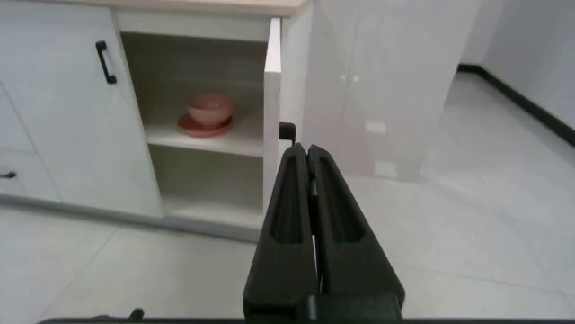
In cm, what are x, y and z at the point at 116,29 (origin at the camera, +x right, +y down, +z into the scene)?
(-39.3, -31.2, 66.5)

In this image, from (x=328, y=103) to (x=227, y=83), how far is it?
0.47 meters

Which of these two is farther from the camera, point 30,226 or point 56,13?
point 30,226

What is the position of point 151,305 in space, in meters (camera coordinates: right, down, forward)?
(-0.411, 0.435, 0.882)

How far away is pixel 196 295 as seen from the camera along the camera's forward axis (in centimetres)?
90.7

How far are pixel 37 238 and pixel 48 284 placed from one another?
0.23 metres

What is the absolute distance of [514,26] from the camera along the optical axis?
2.11m

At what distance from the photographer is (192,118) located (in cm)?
92.8

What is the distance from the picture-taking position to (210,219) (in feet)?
3.29

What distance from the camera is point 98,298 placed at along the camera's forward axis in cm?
89.8

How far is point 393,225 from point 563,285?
1.898 ft

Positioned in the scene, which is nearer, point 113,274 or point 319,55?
point 113,274

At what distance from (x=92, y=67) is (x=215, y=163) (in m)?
0.56

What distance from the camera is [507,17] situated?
7.143 feet

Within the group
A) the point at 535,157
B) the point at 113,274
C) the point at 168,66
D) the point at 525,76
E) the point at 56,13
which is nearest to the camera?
the point at 56,13

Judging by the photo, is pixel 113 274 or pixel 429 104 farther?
pixel 429 104

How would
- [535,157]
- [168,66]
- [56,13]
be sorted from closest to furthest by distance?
[56,13], [168,66], [535,157]

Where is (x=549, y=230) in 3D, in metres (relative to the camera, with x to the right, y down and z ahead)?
(1.070, 0.272, 1.156)

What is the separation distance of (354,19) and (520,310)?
3.785ft

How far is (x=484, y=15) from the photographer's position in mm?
2190

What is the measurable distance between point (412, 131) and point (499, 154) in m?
0.58

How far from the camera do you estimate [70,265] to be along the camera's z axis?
38.41 inches

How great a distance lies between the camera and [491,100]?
6.521 feet
